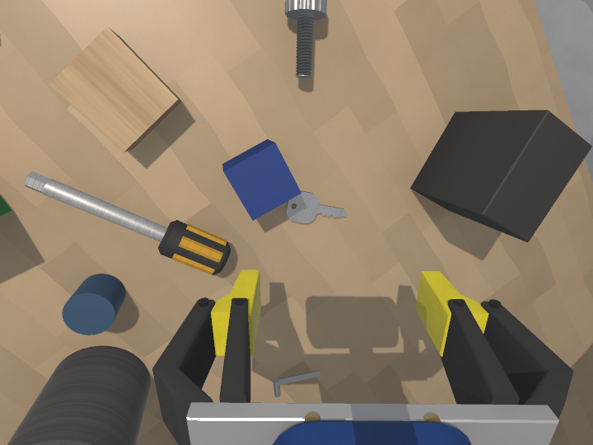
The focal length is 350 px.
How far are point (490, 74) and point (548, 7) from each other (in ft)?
1.445

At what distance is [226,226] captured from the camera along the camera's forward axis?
24.0 cm

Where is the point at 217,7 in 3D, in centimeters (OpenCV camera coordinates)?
(-4.6, -12.4, 20.2)

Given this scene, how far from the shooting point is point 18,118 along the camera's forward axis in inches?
7.73

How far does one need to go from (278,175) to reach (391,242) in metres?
0.117

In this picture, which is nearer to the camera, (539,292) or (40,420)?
(40,420)

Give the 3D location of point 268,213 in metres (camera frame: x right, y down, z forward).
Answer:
(-0.019, -0.006, 0.244)

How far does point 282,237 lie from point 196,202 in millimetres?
64

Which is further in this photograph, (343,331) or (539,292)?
(539,292)

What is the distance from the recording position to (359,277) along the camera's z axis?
0.900 feet

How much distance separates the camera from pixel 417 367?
31.5 cm

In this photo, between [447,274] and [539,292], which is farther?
[539,292]

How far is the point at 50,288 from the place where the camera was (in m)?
0.226

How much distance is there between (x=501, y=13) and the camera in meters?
0.239

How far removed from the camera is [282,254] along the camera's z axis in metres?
0.255

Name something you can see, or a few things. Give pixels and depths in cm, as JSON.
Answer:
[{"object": "bolt", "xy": [305, 31], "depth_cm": 20.1}, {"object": "hex key", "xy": [292, 380], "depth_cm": 28.4}, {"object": "box", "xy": [501, 167], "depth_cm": 19.1}, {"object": "block", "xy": [115, 91], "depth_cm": 18.2}, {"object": "screwdriver", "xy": [171, 238], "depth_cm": 21.0}, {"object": "cube", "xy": [261, 179], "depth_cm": 20.2}]

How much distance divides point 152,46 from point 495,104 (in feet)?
0.777

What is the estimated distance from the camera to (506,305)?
316 millimetres
